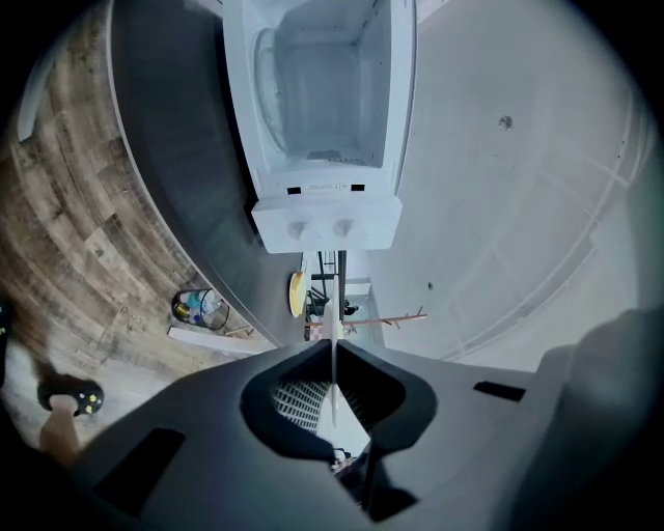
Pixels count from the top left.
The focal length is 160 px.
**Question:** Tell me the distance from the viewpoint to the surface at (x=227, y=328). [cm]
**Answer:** 112.5

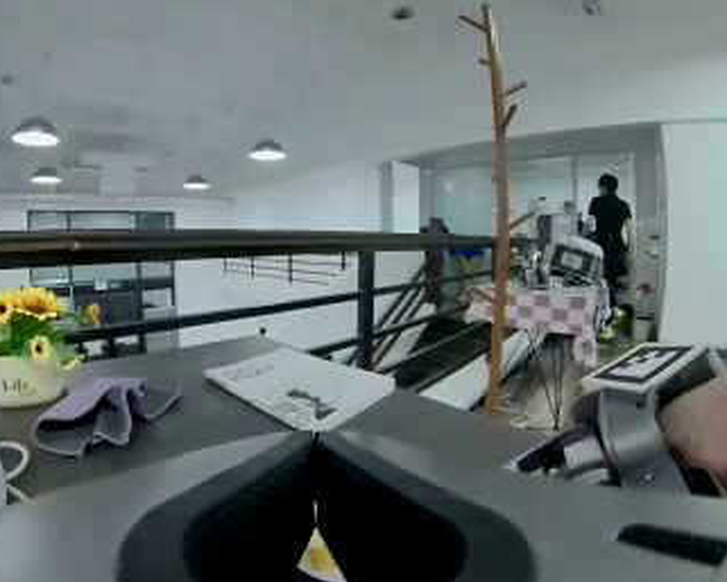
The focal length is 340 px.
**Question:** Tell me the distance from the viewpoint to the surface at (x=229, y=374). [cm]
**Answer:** 54.7

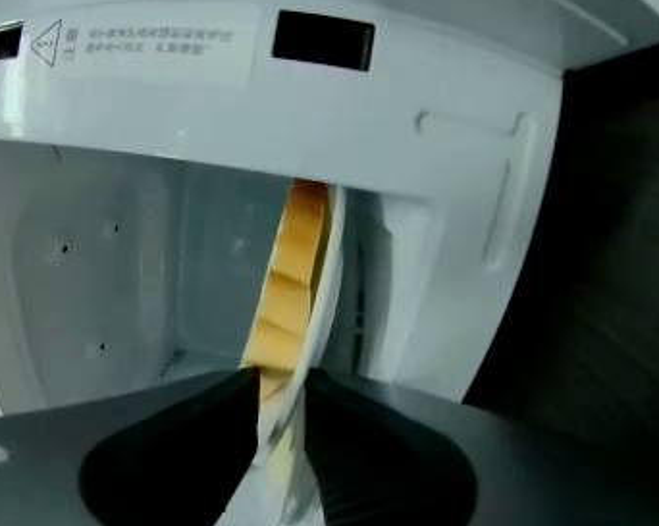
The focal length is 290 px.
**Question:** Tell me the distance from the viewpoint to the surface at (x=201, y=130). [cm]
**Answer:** 6.9

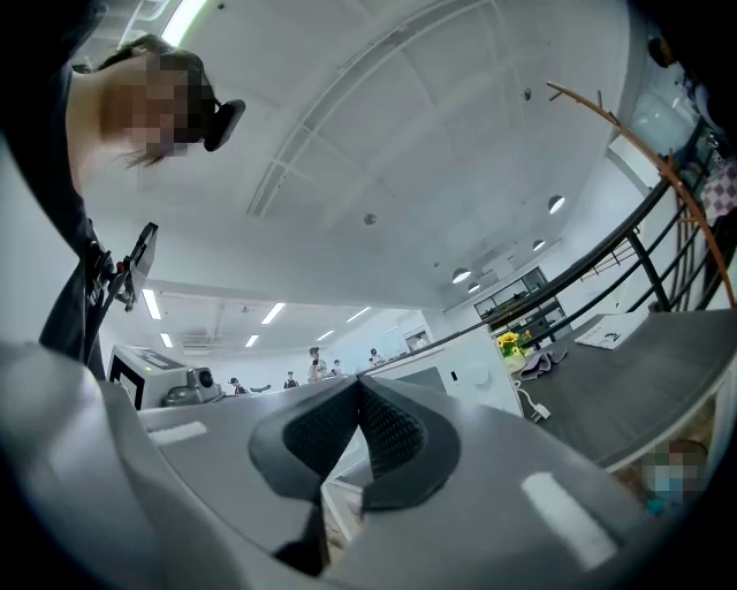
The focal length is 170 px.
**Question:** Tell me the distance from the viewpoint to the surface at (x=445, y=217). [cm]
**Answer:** 368.5

